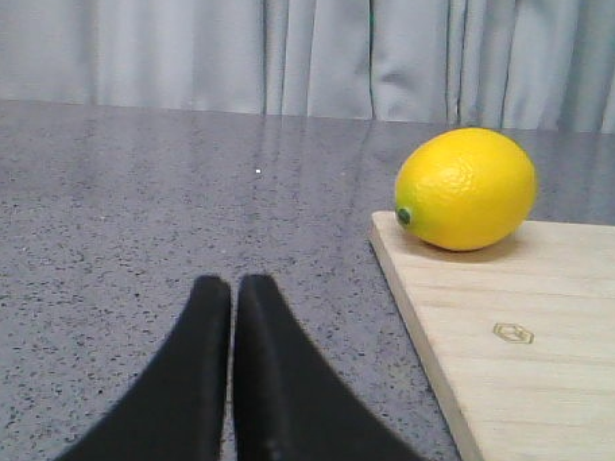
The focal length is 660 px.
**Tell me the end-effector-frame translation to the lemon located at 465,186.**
right: 12.4 cm, down: 7.7 cm, forward: 21.9 cm

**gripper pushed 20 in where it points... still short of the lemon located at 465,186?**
no

